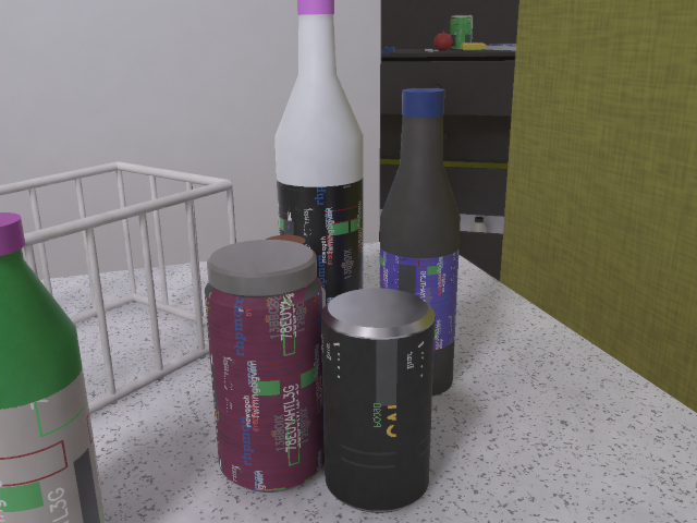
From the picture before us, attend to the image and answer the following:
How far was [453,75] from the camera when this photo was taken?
78.85 inches

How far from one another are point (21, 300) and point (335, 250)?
0.315m

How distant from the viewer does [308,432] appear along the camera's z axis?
422 millimetres

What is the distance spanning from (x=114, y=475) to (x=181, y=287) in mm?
340

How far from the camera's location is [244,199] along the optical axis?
1.073 meters

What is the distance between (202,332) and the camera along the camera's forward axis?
59.2 centimetres

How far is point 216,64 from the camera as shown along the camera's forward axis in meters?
0.996

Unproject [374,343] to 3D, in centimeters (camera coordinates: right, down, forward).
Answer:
(1.4, 4.4, 37.1)

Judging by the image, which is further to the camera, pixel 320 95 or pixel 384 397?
pixel 320 95

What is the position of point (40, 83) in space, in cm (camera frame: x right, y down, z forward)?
(-42.7, -24.7, 93.0)

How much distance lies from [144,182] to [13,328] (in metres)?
0.748

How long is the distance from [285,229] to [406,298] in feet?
0.679

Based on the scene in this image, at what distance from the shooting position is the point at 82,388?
0.336 meters

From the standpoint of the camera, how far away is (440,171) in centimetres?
49.8

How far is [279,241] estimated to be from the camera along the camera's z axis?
0.434 m

